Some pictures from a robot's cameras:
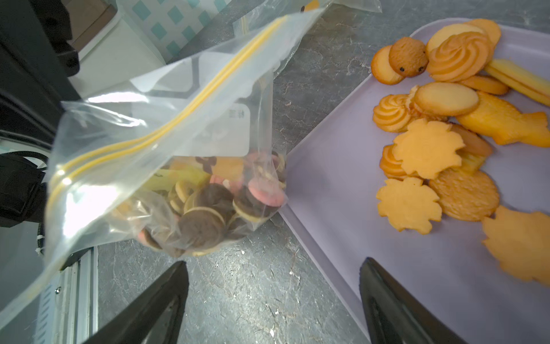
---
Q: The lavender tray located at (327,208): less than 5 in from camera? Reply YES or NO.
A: NO
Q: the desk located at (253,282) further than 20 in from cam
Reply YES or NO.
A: NO
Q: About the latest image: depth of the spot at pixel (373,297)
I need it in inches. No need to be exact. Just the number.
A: 3
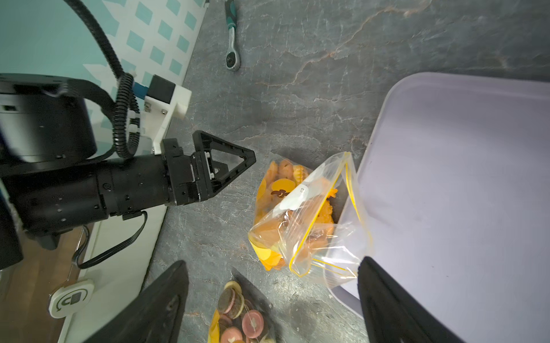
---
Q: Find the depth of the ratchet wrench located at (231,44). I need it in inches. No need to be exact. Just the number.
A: 15
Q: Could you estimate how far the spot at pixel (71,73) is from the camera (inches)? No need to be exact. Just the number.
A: 14
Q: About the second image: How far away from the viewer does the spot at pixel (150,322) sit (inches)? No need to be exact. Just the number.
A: 3
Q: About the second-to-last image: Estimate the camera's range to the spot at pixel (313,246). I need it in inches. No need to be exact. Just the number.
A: 7
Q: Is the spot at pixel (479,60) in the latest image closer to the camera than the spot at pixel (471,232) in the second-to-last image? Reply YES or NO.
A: NO
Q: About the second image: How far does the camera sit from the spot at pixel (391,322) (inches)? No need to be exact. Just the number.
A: 3
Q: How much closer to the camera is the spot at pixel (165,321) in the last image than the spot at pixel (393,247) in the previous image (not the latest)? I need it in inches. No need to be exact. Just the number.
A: 3
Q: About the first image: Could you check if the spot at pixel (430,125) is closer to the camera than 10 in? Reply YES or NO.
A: YES
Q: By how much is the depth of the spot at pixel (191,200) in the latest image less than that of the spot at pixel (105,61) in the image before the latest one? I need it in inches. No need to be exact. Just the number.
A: 6
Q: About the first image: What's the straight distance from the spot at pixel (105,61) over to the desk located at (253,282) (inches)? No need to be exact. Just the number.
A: 17
